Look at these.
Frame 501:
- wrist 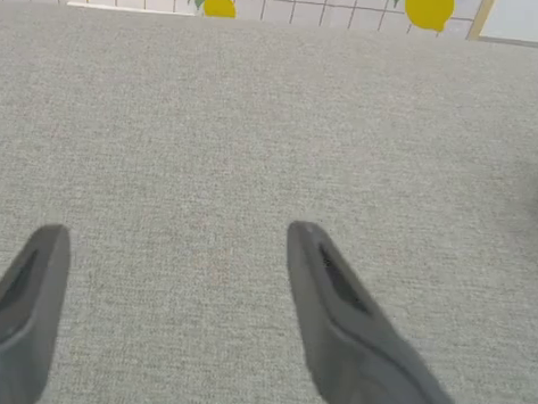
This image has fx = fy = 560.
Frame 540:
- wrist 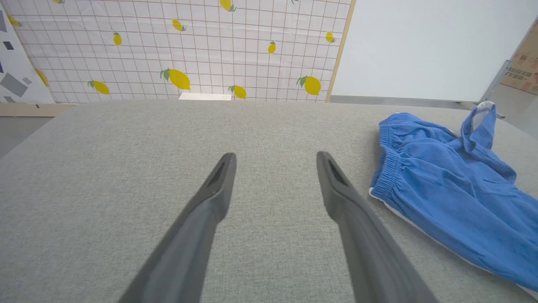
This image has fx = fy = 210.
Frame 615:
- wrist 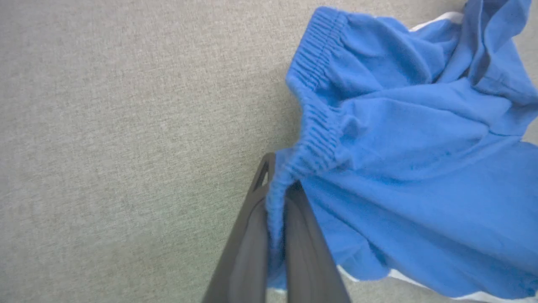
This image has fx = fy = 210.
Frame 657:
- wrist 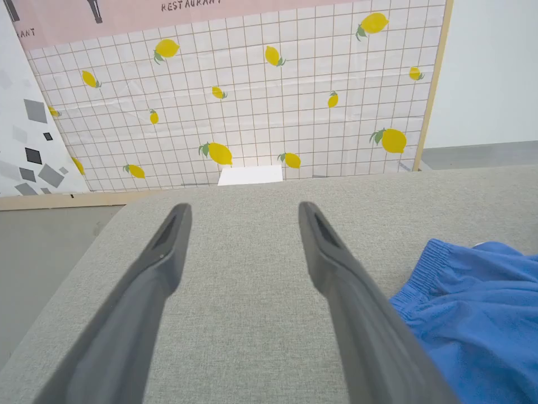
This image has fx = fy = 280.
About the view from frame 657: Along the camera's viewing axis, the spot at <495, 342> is 18.7 cm out.
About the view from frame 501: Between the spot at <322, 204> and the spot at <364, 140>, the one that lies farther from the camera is the spot at <364, 140>.
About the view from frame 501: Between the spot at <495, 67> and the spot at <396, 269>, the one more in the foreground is the spot at <396, 269>.
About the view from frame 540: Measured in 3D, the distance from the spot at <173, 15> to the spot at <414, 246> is 90.4 cm.
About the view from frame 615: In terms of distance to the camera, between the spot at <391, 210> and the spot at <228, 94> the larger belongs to the spot at <228, 94>.
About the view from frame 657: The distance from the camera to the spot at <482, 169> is 47.3 cm.
